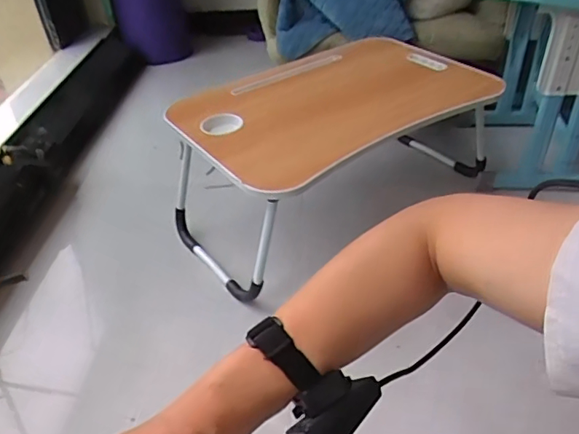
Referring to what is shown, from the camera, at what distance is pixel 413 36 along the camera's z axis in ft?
3.955

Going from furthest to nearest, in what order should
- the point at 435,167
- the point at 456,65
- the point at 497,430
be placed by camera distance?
1. the point at 435,167
2. the point at 456,65
3. the point at 497,430

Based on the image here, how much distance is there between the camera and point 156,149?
4.701ft

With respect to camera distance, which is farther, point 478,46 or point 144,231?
point 478,46

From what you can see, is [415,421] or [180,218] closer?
[415,421]

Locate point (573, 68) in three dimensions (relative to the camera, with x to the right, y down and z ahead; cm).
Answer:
(53.8, -28.1, 99.5)

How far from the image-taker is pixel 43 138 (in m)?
1.303

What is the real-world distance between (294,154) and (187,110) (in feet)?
0.714

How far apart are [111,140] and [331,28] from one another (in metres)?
0.632

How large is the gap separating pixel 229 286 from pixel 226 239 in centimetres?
16.2

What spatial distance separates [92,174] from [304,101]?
0.608 m

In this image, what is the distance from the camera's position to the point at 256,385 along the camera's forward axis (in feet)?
1.170

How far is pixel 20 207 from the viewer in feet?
3.943

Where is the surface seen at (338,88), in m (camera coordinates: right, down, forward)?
(0.097, -0.255, 1.042)

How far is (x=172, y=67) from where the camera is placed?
191.1cm

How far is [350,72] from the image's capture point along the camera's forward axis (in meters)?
1.095

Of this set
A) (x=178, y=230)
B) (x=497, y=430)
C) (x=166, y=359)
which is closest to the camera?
(x=497, y=430)

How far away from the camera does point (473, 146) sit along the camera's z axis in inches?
54.98

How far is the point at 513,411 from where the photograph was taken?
710 millimetres

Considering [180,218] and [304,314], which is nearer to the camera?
[304,314]

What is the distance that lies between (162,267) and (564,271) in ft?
2.838

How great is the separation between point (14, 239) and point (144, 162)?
0.359 m

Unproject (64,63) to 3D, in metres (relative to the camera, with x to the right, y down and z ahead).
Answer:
(-0.764, -0.521, 1.782)
